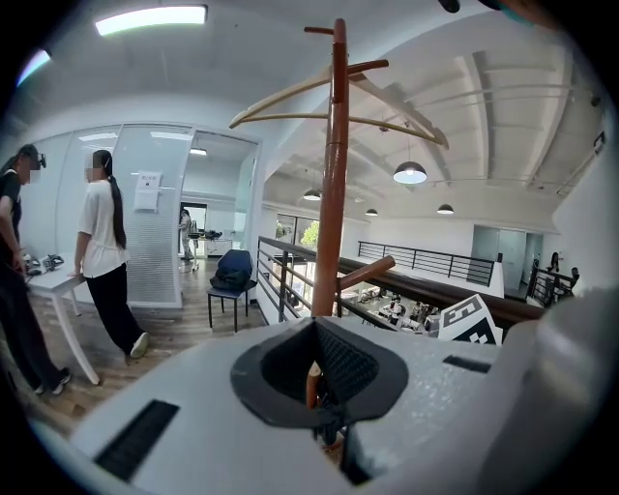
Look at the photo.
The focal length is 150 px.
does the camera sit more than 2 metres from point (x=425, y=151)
Yes

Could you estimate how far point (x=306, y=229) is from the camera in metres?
The z-distance from the camera to point (x=306, y=229) is 6.16 metres.

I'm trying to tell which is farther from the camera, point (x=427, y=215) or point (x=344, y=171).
Checking point (x=427, y=215) against point (x=344, y=171), the farther from the camera turns out to be point (x=427, y=215).

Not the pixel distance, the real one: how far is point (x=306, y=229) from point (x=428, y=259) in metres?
The segment joining point (x=306, y=229) and point (x=428, y=259) has a length of 4.97 metres.

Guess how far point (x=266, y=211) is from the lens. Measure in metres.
Point (x=266, y=211) lies at roughly 4.86 metres from the camera.

